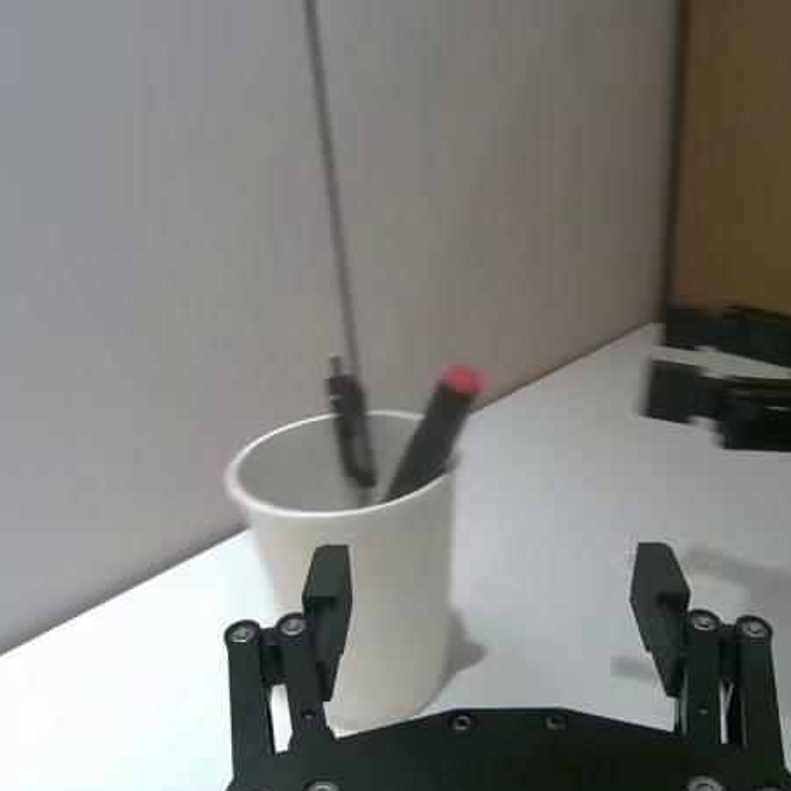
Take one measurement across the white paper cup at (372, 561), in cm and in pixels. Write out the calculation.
Real size ≈ 13.1 cm
Opposite edges: (315, 418), (429, 701)
Size in the image = sqrt((429 - 315)^2 + (701 - 418)^2) = 305 px
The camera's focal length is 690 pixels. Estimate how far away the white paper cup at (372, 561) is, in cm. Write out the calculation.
Distance from the camera = focal length * real size / size in the image = 690 * 13.1 / 305 = 29.6 cm
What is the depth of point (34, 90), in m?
0.298
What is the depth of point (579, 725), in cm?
11.7
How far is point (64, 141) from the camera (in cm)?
31.1
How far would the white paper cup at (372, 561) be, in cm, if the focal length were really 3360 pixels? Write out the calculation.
Distance from the camera = focal length * real size / size in the image = 3360 * 13.1 / 305 = 144.3 cm
